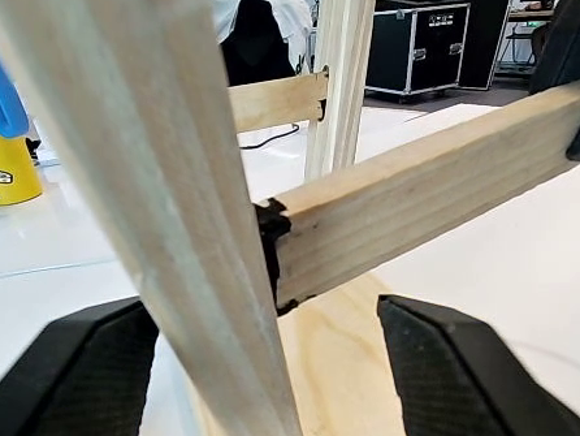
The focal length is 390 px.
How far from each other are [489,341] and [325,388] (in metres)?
0.133

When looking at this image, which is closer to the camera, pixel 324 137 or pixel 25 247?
pixel 324 137

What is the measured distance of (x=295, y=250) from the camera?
0.092 meters

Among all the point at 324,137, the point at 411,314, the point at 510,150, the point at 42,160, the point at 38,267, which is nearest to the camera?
the point at 411,314

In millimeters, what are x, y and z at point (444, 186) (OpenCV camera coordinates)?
(41, -8, 110)

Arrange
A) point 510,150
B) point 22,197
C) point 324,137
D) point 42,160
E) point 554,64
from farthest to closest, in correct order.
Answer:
point 42,160 → point 22,197 → point 324,137 → point 554,64 → point 510,150

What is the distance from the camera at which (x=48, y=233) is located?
0.421 meters

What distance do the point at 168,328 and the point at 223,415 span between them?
0.110ft

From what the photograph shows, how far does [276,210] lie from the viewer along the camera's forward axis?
0.088 m

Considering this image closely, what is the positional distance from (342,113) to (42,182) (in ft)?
1.793

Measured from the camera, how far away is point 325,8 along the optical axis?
0.694 ft

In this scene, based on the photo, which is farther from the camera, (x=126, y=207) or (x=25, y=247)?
(x=25, y=247)

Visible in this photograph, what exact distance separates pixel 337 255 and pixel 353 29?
147mm

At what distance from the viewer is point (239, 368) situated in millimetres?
79

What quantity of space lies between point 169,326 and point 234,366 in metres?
0.018

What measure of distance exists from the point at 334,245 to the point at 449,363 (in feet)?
0.134

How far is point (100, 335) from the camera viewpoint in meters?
0.066

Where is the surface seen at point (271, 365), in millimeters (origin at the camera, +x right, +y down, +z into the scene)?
(-4, 33, 84)

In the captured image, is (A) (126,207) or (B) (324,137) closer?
(A) (126,207)

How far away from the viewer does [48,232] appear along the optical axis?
424mm

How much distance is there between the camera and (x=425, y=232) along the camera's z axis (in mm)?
114

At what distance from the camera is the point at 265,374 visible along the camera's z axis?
84 millimetres

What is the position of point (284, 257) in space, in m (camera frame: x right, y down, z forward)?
(-0.001, 0.009, 0.090)
